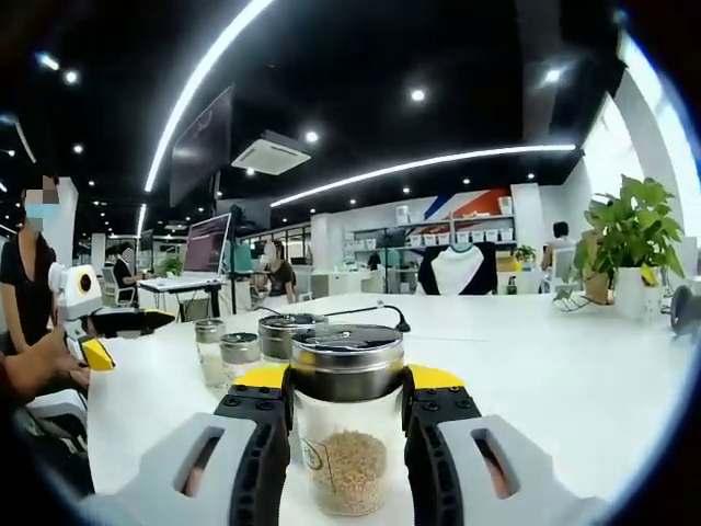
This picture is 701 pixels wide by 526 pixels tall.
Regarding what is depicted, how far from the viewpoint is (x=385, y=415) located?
85mm

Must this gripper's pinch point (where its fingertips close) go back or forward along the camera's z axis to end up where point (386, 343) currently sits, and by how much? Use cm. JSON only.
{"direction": "back", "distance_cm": 3.8}

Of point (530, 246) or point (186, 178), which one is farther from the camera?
point (530, 246)

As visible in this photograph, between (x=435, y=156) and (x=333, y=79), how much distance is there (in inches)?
98.29

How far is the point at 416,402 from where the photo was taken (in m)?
0.071

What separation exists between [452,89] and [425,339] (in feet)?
9.708

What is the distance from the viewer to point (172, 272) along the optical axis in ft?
7.929

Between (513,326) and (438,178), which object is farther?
(438,178)

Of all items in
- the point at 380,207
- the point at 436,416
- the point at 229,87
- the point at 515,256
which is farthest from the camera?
the point at 380,207

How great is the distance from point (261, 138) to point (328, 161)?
1681mm

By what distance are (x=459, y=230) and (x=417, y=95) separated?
3.340 meters

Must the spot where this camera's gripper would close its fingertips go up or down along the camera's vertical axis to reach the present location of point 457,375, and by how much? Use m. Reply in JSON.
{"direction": "down", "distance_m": 0.101}

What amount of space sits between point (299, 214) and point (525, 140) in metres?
5.260

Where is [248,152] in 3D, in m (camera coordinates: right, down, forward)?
(-1.389, -1.522, 2.731)

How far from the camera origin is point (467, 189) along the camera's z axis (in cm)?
461.8

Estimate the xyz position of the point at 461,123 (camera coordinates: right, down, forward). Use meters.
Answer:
(1.686, -2.080, 2.687)

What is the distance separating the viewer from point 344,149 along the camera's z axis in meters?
3.606

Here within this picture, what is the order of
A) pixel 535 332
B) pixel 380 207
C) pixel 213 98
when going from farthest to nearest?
pixel 380 207, pixel 213 98, pixel 535 332

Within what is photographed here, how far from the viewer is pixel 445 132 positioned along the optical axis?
2.978 m

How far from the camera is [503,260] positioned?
2.388 m

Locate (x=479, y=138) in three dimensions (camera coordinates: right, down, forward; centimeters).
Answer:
(217.7, -206.9, 299.7)

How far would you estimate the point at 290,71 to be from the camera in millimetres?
1782

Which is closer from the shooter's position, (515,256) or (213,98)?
(213,98)

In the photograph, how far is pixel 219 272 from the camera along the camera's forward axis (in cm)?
70.0

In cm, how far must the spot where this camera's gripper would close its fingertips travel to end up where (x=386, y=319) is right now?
52.3

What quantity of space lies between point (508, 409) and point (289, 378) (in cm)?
23.2

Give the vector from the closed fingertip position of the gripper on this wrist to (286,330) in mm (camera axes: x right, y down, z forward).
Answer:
(-52, -11, 15)
